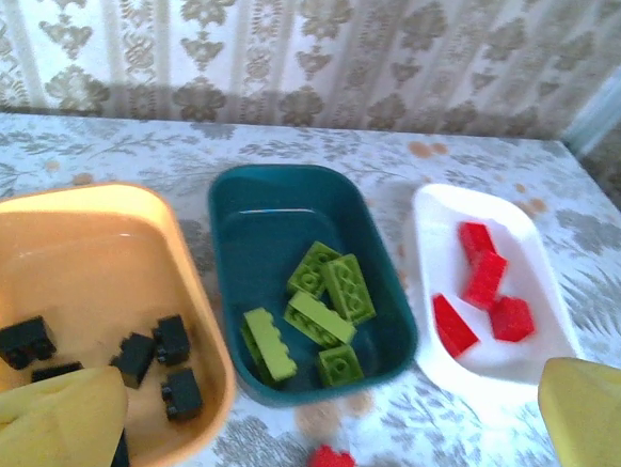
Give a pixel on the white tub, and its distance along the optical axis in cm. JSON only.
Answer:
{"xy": [438, 220], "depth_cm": 53.3}

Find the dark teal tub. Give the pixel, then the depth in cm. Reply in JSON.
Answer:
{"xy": [268, 215], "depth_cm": 48.2}

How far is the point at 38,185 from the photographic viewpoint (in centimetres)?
43.9

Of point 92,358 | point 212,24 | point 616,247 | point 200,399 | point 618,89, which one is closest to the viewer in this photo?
point 200,399

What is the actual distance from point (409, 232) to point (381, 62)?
10.10 inches

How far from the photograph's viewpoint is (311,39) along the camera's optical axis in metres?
0.520

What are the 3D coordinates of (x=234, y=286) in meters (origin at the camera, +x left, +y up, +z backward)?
(0.076, -0.053, -0.417)

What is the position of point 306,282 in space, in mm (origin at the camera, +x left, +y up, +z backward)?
(4, -50, -422)

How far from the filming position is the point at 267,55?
524mm

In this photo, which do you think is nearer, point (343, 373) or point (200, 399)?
point (200, 399)

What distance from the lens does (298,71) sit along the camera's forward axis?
1.811 feet

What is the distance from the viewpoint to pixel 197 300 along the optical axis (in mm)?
341

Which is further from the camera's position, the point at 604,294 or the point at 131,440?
the point at 604,294

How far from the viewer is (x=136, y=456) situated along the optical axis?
0.309 m

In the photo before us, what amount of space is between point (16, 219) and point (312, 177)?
0.910 ft

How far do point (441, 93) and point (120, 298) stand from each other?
1.759ft

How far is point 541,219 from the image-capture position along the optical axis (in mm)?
614

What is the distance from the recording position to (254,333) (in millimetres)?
358

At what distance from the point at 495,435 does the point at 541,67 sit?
561 millimetres

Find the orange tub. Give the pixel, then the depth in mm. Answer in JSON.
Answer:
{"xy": [97, 252], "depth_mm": 401}
